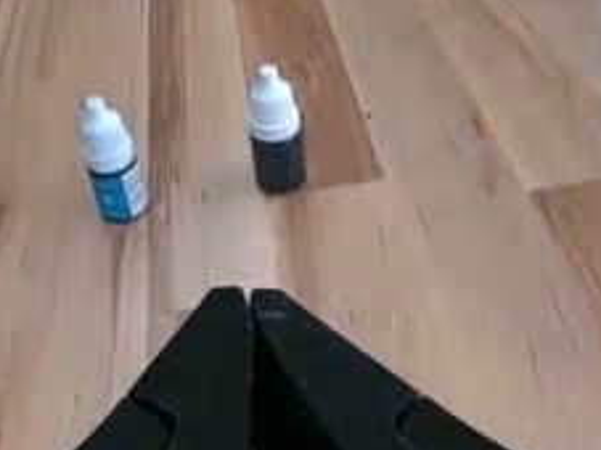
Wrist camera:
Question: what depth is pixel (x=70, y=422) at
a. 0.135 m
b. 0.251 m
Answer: b

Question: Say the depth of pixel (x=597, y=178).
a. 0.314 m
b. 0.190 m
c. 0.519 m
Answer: a

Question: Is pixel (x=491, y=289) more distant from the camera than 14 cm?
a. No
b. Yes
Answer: b

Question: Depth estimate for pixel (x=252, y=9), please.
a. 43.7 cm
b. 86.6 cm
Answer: a

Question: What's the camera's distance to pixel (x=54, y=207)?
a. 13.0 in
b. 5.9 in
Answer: a

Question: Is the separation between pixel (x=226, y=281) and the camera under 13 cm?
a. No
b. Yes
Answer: a

